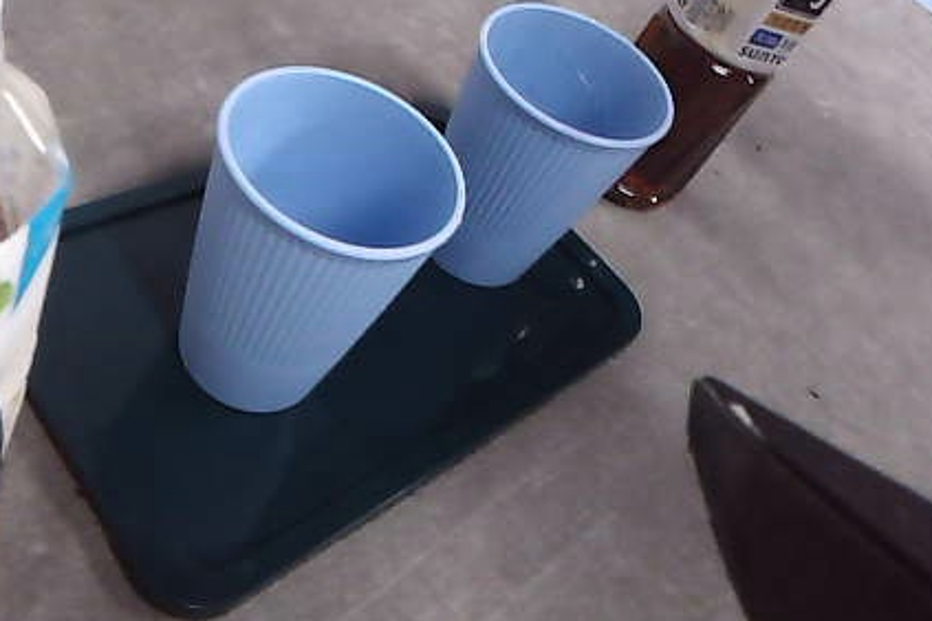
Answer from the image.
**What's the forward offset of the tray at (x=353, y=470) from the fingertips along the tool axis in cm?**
Roughly 19.8 centimeters.

